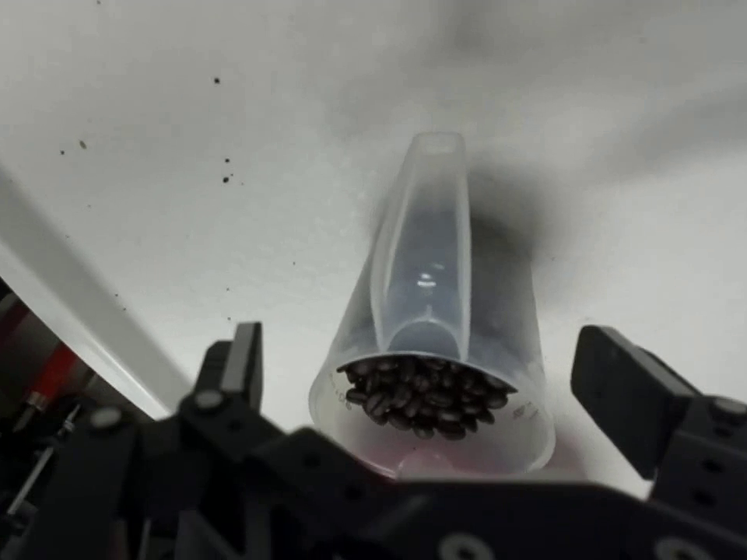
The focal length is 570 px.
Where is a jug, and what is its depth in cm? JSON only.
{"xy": [429, 311], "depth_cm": 17.4}
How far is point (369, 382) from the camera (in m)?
0.217
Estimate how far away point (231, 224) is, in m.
0.277
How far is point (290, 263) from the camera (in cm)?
28.6
